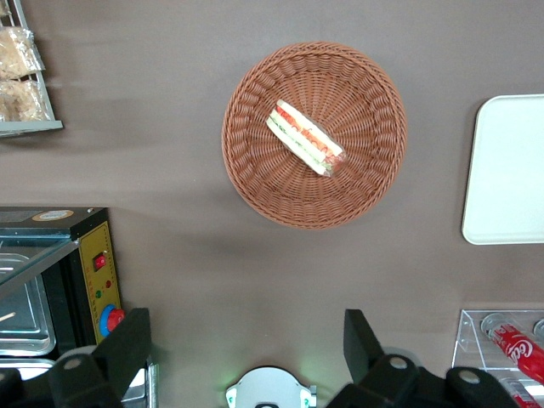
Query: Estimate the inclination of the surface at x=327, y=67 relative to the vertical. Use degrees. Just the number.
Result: 28
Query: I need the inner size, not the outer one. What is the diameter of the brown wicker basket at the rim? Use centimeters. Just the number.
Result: 27.6
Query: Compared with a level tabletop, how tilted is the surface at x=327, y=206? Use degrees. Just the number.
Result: 49
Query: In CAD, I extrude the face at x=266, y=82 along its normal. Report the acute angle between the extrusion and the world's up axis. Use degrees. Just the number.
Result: 59
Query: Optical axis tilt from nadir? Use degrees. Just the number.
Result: 16
